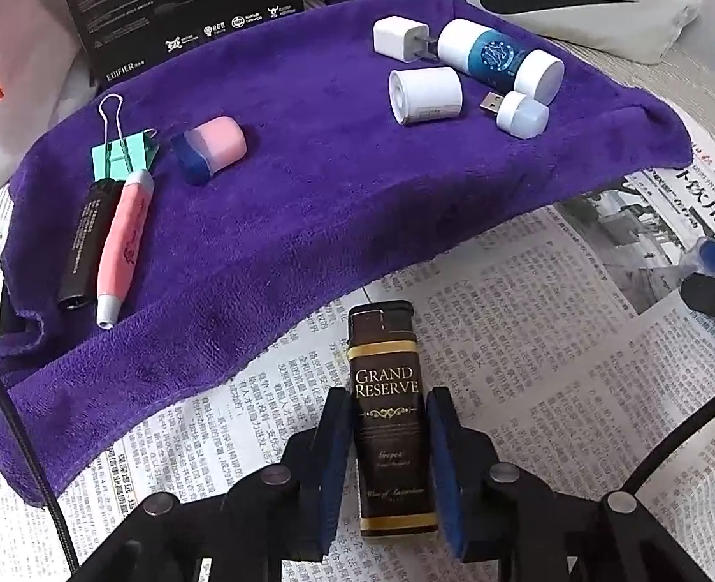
1. If you stretched a string from point [123, 288] straight to point [144, 92], how long would it be?
155 millimeters.
2. Looking at this photo, is point [123, 288] farther from the camera than point [181, 103]? (yes/no)
No.
3. Does point [272, 318] fall at a range of less than 80 millimeters from the camera? (yes/no)
No.
4. Estimate how far from the lens point [144, 92] is.
212 millimeters.
5. What's the distance to point [594, 148] from the camera position?
147 millimeters.
